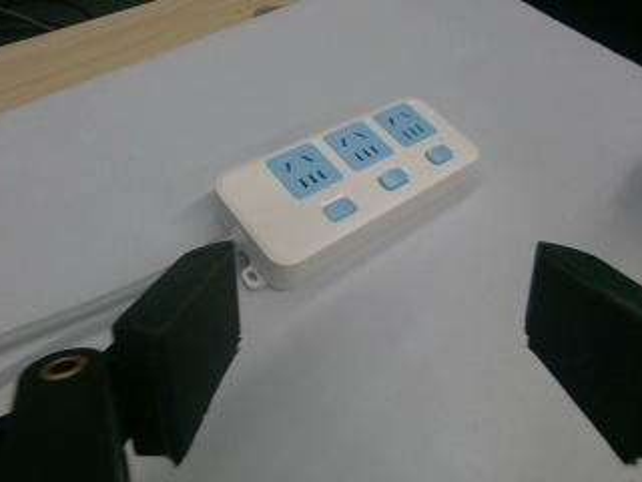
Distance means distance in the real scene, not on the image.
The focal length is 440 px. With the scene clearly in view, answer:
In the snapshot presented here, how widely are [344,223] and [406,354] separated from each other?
0.253ft

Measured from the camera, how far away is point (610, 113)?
0.383 m

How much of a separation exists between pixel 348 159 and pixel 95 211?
14.8 centimetres

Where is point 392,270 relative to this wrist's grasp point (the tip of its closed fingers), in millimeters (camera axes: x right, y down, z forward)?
(27, 10, 145)

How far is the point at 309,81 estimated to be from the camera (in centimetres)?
34.5

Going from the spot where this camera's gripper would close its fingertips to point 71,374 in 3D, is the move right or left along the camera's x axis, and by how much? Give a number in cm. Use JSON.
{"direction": "left", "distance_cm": 5.2}

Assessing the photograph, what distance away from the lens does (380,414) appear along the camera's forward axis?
0.691 ft

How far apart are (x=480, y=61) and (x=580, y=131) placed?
111 millimetres

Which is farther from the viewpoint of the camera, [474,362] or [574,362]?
[474,362]

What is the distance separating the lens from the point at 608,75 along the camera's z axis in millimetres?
418

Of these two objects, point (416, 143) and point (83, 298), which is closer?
point (83, 298)

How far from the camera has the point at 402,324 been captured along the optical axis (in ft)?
0.784

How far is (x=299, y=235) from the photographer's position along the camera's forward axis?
0.747 ft

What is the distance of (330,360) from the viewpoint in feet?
0.730

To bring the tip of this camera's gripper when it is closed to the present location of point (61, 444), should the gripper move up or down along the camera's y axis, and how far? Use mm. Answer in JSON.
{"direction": "down", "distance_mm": 16}

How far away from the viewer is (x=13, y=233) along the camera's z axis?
0.785 ft

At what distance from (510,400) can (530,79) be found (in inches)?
12.00

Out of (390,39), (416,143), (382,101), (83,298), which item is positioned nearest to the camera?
(83,298)

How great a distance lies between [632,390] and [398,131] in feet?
0.776

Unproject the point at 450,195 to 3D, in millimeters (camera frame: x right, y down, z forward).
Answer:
(90, -31, 298)

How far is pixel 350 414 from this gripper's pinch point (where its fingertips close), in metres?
0.123

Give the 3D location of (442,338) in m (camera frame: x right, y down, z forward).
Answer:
(0.067, 0.054, 0.237)

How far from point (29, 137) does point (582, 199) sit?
380 mm

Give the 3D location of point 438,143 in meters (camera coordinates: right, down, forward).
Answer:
(0.078, -0.064, 0.283)

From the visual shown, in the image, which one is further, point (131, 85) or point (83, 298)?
point (131, 85)

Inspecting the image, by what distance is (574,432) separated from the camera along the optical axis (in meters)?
0.218

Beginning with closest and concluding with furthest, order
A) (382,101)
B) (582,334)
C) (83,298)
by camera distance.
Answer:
1. (582,334)
2. (83,298)
3. (382,101)
